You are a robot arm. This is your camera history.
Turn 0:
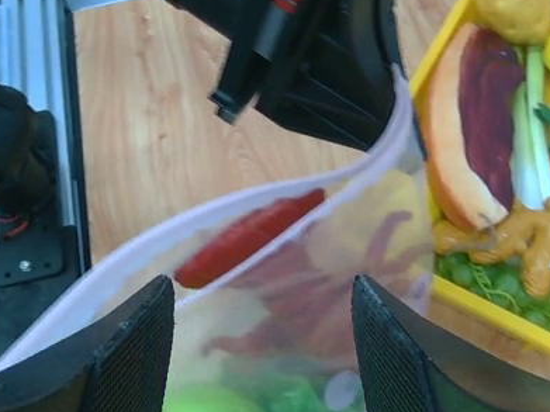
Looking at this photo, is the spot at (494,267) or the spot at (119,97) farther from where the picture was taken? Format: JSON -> {"estimate": "spot at (119,97)"}
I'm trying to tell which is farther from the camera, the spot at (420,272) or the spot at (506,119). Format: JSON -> {"estimate": "spot at (506,119)"}
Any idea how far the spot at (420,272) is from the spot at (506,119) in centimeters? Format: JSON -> {"estimate_cm": 25.7}
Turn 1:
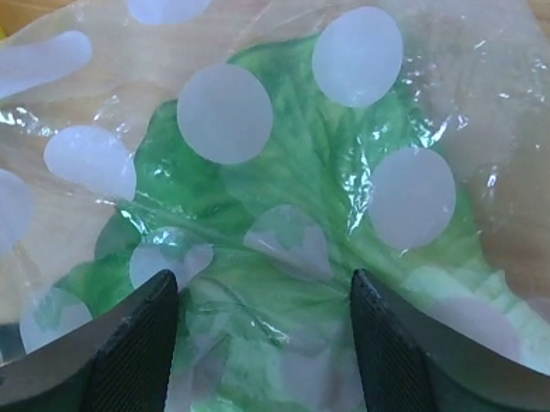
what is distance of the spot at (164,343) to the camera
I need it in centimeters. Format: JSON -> {"estimate_cm": 12.6}
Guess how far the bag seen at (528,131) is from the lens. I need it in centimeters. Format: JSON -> {"estimate_cm": 16.8}
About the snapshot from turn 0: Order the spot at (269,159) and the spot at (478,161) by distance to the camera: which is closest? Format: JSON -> {"estimate": "spot at (478,161)"}
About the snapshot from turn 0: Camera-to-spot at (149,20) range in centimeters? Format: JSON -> {"estimate_cm": 67.5}
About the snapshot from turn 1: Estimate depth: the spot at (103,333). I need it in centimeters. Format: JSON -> {"estimate_cm": 9.8}
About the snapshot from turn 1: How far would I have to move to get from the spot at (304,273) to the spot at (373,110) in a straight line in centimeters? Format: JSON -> {"estimate_cm": 5.3}
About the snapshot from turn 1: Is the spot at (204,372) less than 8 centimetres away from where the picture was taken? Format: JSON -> {"estimate": false}
